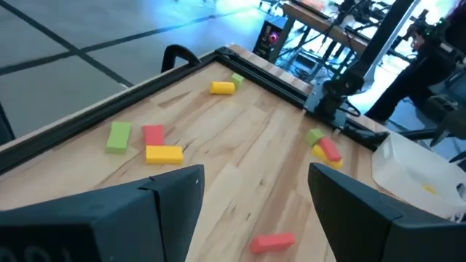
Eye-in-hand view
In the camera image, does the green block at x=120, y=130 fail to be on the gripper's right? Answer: yes
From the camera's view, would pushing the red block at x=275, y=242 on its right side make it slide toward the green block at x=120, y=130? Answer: yes
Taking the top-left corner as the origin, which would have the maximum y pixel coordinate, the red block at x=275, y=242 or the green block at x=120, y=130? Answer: the red block
